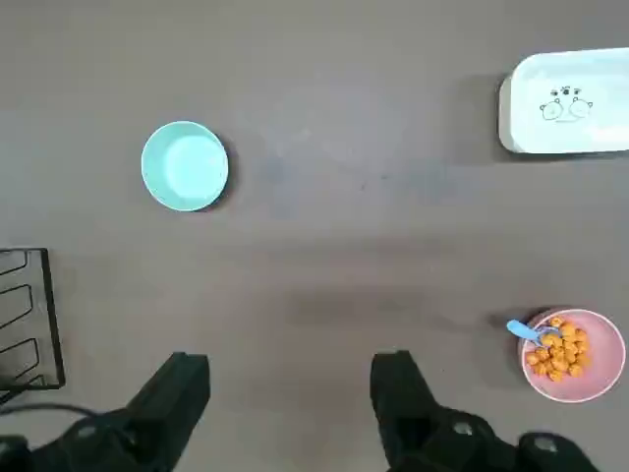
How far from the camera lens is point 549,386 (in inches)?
21.45

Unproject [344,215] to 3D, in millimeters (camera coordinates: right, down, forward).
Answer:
(39, -35, 555)

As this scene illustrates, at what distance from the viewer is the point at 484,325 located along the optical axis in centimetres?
57.0

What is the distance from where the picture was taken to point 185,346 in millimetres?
593

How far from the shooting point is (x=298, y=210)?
1.826 ft

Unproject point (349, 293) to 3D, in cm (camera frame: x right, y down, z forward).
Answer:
(4.8, 8.0, 57.1)

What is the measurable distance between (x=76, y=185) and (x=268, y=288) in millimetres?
327

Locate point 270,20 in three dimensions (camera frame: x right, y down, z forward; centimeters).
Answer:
(-6.4, -30.3, 52.0)

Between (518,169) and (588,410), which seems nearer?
(518,169)

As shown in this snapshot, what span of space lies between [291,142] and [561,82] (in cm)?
34.7

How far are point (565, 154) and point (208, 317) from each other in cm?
57.1

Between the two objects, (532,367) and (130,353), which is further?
(130,353)

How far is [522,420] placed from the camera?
1.936 feet

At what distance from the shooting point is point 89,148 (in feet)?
1.82

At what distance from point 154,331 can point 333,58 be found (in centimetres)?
48.8

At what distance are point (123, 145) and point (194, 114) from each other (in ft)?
0.38

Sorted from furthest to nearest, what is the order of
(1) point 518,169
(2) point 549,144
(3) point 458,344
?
1. (3) point 458,344
2. (1) point 518,169
3. (2) point 549,144

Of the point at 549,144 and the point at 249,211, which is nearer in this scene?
the point at 549,144

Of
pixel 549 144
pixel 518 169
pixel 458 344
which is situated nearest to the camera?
pixel 549 144

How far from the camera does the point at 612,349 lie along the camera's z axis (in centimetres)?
52.1

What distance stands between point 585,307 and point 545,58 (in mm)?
357

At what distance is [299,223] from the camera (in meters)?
0.56

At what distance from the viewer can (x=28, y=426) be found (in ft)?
2.06
